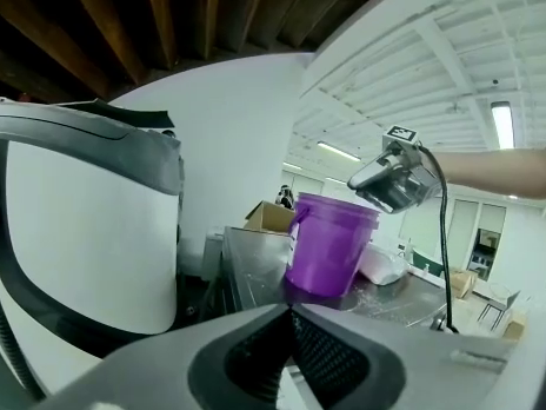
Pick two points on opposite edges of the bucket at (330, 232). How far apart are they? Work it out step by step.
True size ≈ 12.8 cm
Edges: (290, 238), (360, 255)
Size in the image = √((360 − 290)² + (255 − 238)²) = 72 px
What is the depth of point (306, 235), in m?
0.30
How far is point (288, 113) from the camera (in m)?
1.58
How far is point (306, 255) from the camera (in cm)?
29.9
